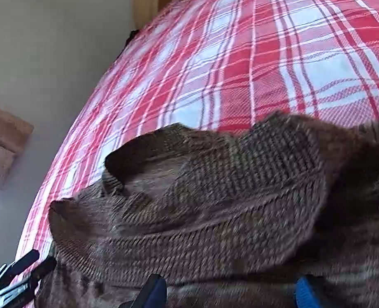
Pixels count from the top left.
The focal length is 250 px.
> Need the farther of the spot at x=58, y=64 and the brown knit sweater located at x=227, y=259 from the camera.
spot at x=58, y=64
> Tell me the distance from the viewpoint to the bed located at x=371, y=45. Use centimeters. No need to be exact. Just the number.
18
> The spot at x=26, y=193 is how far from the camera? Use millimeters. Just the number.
1320
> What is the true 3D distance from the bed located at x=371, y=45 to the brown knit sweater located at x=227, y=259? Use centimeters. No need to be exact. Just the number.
22
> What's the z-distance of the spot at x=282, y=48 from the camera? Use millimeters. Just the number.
260
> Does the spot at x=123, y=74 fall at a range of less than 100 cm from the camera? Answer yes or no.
Yes
